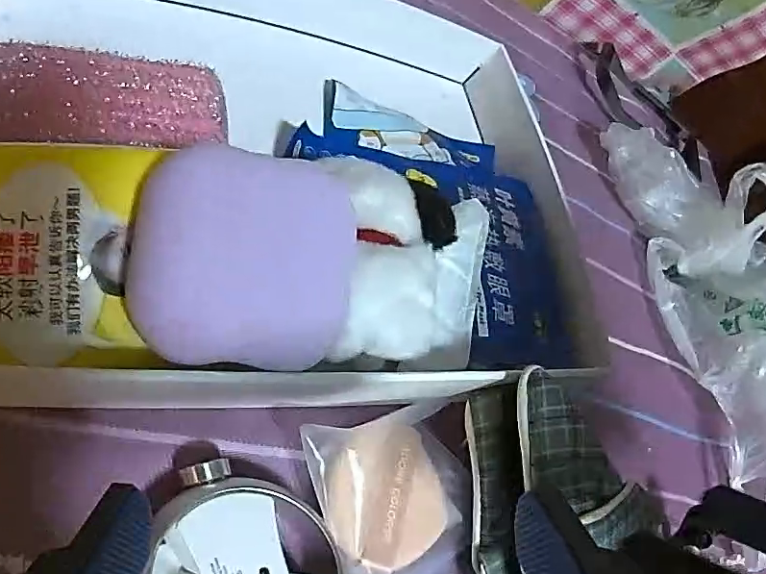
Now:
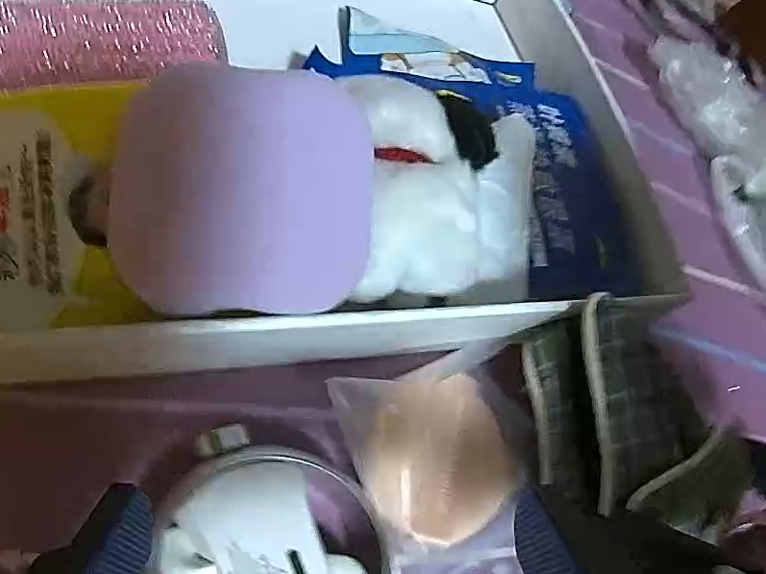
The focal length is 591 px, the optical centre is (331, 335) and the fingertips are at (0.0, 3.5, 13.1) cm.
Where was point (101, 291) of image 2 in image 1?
[114, 336]
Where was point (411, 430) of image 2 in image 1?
[365, 472]
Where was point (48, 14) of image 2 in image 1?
[72, 66]
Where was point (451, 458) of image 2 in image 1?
[395, 498]
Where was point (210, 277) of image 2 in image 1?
[214, 335]
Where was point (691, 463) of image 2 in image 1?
[602, 513]
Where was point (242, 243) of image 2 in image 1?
[243, 308]
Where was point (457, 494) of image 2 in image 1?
[400, 528]
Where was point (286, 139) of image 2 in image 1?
[286, 219]
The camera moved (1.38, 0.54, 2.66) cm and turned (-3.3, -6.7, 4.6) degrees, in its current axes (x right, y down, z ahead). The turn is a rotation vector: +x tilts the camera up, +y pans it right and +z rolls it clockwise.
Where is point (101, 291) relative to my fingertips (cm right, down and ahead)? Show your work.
Same point in image 1: (114, 336)
Lens distortion: small
Corrected for the turn = (114, 336) rotated by (3.3, 6.7, -4.6) degrees = (189, 317)
Shift in x = 189 - 101 = 88 px
Pixels from centre = 189 - 331 = -142 px
Depth = (focal length * move right - pixels from centre * move ahead) / shift = (591 * 1.38 - (-142) * 2.66) / 88 = (815.58 - (-377.72)) / 88 = 1193.3 / 88 = 13.6 cm
Right of the camera ~ -5.6 cm
Down from the camera ~ -1.1 cm
From the fingertips = (right, down, depth) - fingertips = (-5.6, -1.1, 13.6) - (0.0, 3.5, 13.1) = (-5.6, -4.6, 0.5) cm
Would the fingertips close on that exact spot? no
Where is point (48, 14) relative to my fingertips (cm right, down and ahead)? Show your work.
Same point in image 1: (72, 66)
Lens distortion: too large to triangulate
Depth by eye ~ 15.6 cm
Right of the camera ~ -9.2 cm
Down from the camera ~ -10.5 cm
From the fingertips = (right, down, depth) - fingertips = (-9.2, -10.5, 15.6) - (0.0, 3.5, 13.1) = (-9.2, -14.0, 2.5) cm
Would the fingertips close on that exact spot? no
